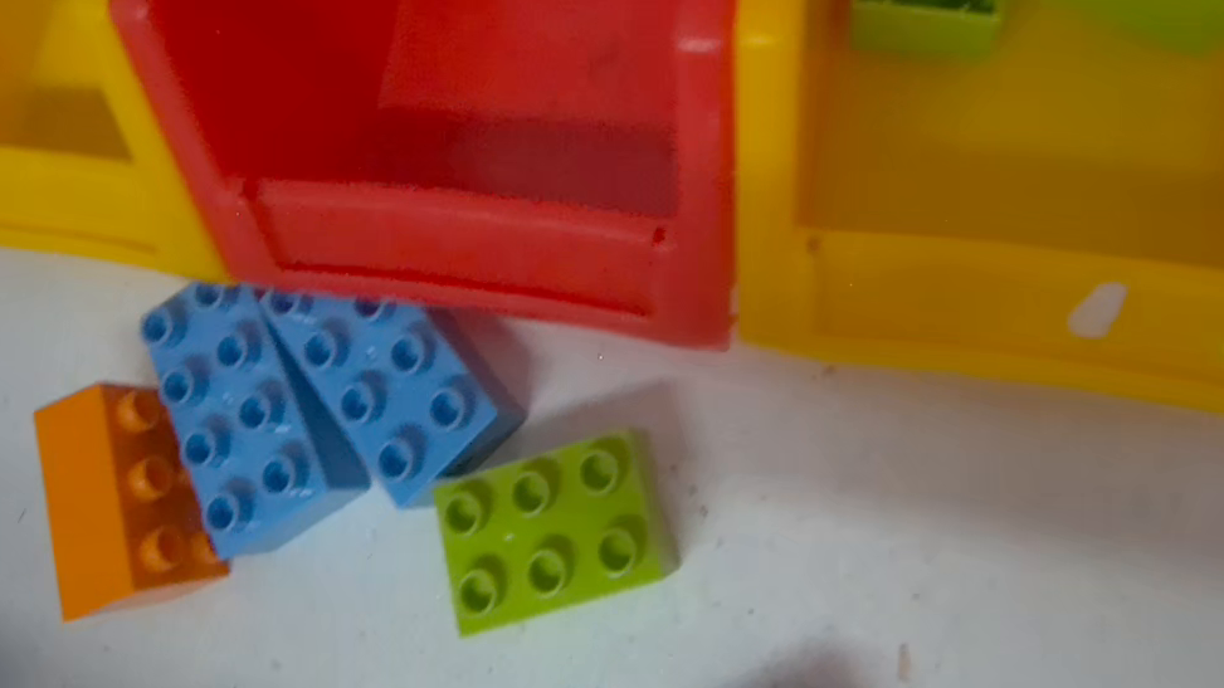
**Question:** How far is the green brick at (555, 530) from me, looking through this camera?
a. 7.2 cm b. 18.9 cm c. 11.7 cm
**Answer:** b. 18.9 cm

